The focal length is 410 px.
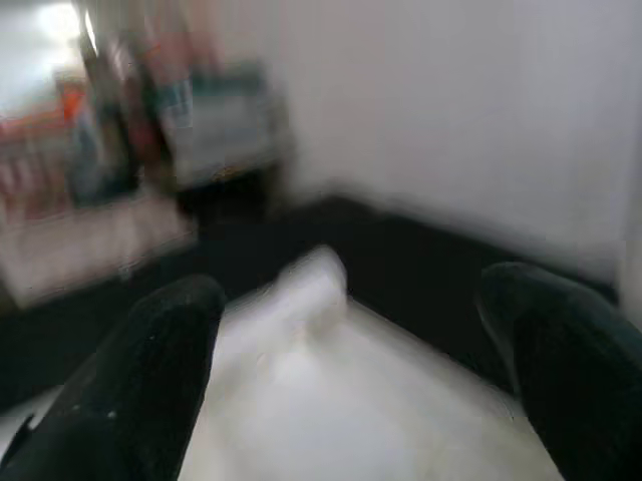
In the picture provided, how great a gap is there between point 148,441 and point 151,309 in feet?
0.071

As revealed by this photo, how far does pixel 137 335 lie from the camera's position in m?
0.068

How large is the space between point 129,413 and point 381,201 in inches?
28.53

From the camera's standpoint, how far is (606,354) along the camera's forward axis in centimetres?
6.3

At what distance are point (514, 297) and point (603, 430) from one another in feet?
0.090

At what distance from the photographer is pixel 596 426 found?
0.064 m

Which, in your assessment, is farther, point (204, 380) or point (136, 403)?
point (204, 380)

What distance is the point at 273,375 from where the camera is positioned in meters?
0.362

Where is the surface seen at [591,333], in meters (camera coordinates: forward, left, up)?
(0.066, -0.043, -0.015)

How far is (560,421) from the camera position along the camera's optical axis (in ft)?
0.234

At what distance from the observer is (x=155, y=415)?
6.6cm

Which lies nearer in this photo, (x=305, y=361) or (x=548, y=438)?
(x=548, y=438)

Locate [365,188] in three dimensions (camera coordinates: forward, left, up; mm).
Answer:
(787, -82, 101)

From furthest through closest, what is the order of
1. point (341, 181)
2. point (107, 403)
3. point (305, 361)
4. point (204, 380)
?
point (341, 181) → point (305, 361) → point (204, 380) → point (107, 403)

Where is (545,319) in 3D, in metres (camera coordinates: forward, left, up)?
(0.074, -0.040, -0.014)

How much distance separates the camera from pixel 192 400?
0.077 metres

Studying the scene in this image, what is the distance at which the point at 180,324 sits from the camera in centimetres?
7.4

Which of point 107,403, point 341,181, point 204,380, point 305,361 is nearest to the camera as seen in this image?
point 107,403

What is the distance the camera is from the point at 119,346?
0.215 ft

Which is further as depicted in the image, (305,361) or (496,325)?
(305,361)
